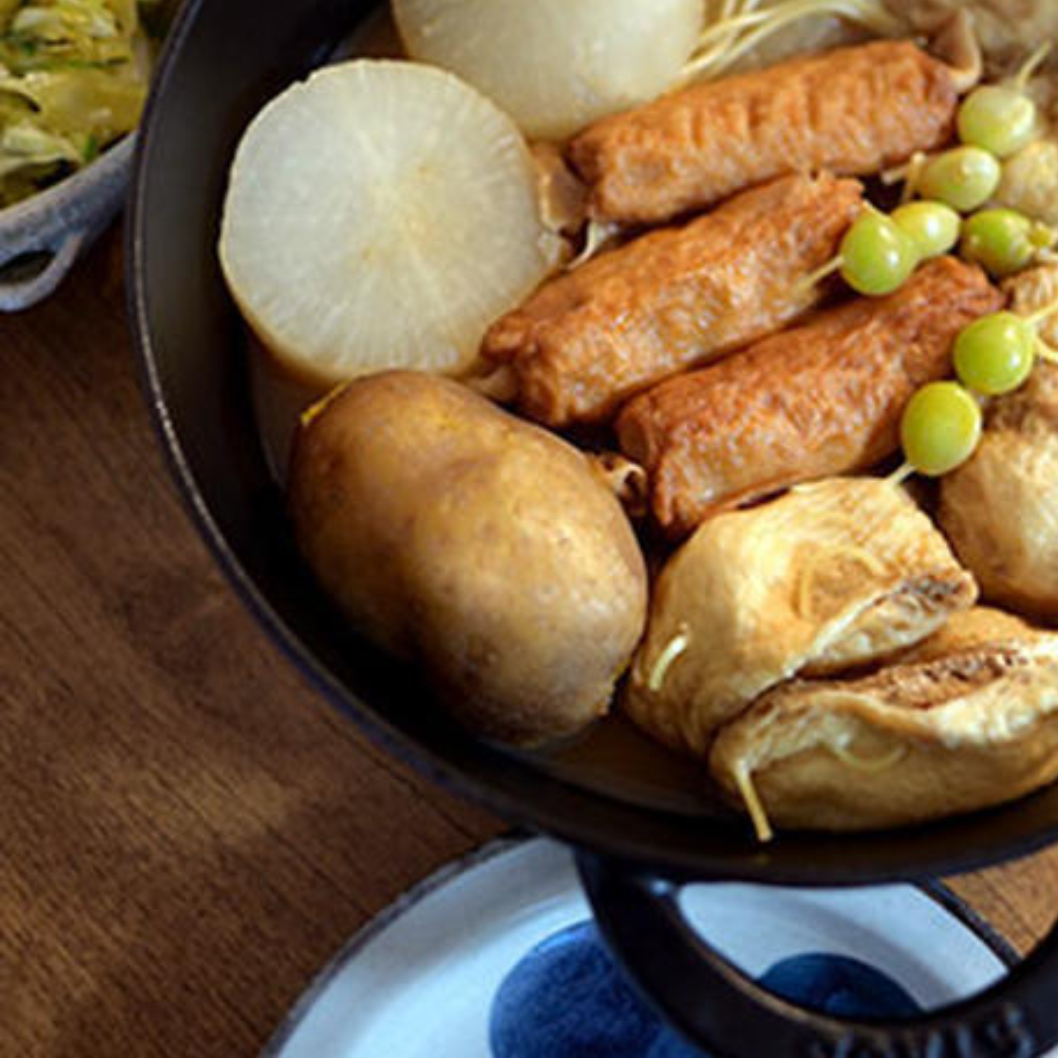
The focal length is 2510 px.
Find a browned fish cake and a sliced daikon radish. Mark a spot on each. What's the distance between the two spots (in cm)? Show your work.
Browned fish cake: at (769, 131), depth ≈ 49.9 cm
Sliced daikon radish: at (381, 221), depth ≈ 47.7 cm
Difference across the image ≈ 7.6 cm
Depth difference = 49.9 - 47.7 = 2.2 cm
Straight-line distance = √(difference across the image² + depth difference²) = √(7.6² + 2.2²) = 7.9 cm
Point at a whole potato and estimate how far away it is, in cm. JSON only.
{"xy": [469, 548], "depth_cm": 43.1}
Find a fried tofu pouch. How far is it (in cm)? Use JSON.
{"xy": [919, 729], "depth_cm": 42.5}
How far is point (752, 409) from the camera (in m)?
0.470
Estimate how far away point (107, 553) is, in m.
0.500
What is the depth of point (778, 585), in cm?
44.8
